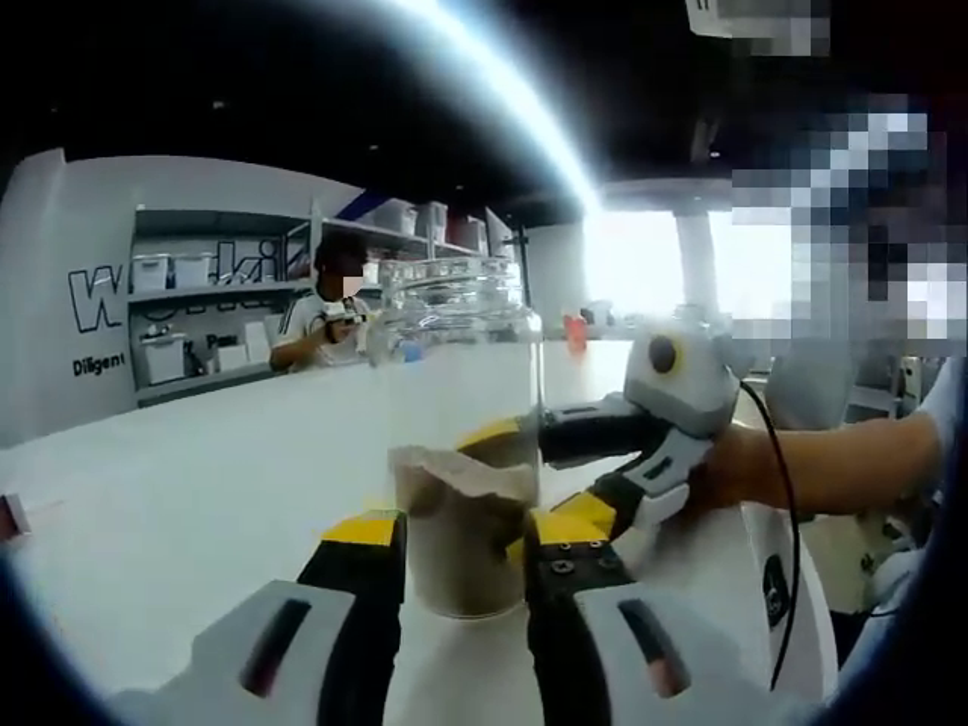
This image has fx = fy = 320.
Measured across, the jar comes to 5.5 centimeters.
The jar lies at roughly 9.9 centimeters from the camera.
